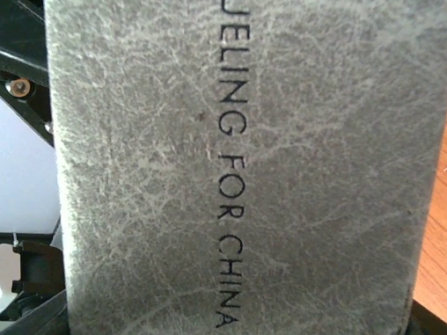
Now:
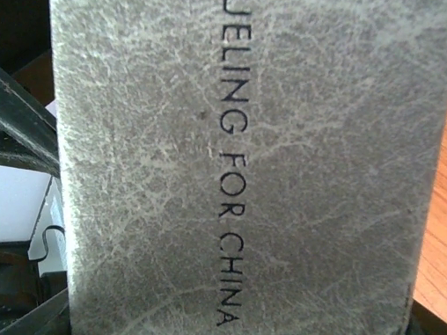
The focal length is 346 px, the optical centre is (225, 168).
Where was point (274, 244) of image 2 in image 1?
moved
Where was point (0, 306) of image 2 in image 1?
[33, 294]
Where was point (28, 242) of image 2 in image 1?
[52, 235]
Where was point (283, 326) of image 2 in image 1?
moved
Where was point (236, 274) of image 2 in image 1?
moved
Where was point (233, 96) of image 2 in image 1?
moved
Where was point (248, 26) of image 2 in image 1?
moved
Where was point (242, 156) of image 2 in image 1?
moved
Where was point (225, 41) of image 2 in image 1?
moved
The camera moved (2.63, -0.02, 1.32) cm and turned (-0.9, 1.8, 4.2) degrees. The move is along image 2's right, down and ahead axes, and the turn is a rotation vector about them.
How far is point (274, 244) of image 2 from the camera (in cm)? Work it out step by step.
Match in image 1: it moved, so can't triangulate
Depth by eye ≈ 6.1 cm
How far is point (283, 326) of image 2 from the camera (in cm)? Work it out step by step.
Match in image 1: it moved, so can't triangulate
Depth by eye ≈ 6.4 cm
